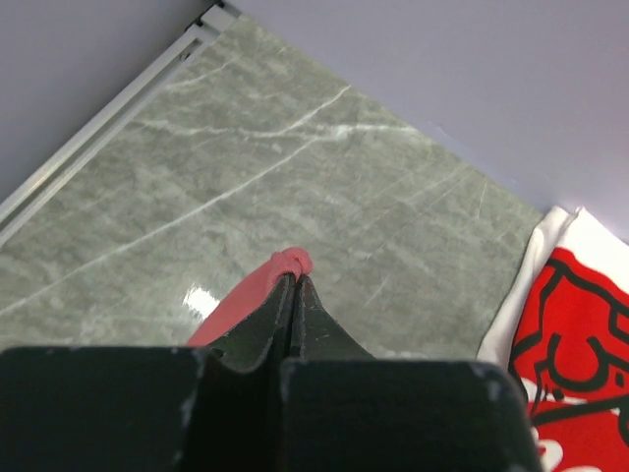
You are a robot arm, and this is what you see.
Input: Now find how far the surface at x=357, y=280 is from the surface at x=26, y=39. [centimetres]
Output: Roughly 26.7 cm in a straight line.
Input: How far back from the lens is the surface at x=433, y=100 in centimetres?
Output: The surface at x=433, y=100 sits about 29.7 cm away.
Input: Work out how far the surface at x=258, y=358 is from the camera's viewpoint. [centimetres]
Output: 7.2 cm from the camera.
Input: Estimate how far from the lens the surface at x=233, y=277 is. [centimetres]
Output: Its depth is about 27.0 cm.
